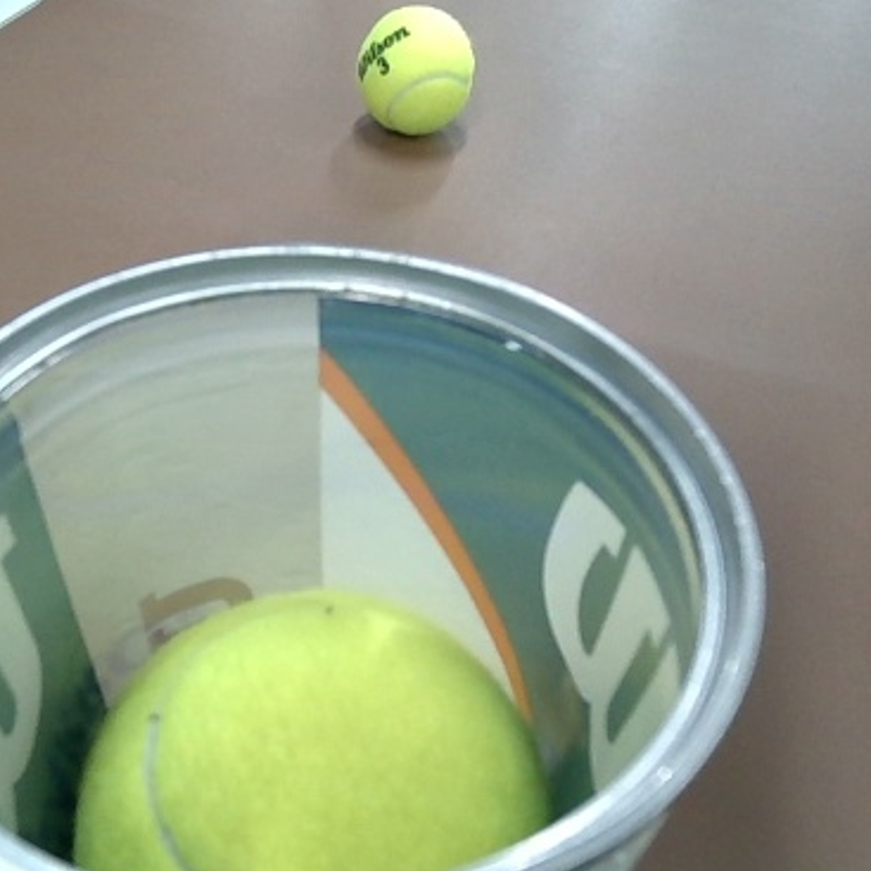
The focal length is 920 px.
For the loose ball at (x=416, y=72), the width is 65 mm.
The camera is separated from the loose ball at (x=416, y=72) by 502 mm.
